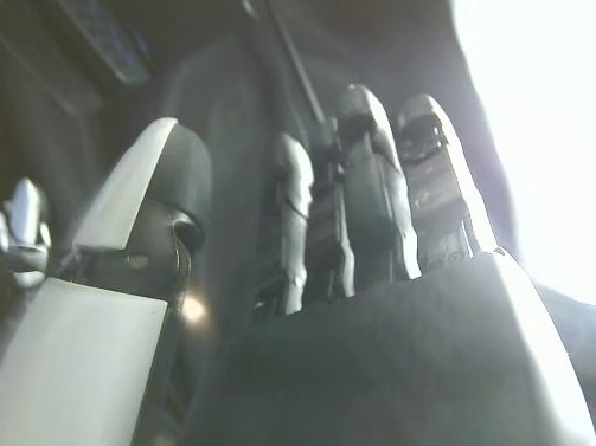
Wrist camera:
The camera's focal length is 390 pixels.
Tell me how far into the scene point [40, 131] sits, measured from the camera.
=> 0.893 m
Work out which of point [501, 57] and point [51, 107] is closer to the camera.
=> point [501, 57]
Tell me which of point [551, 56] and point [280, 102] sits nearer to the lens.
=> point [551, 56]
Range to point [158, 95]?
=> 0.914 m
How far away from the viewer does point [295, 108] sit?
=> 0.931 m
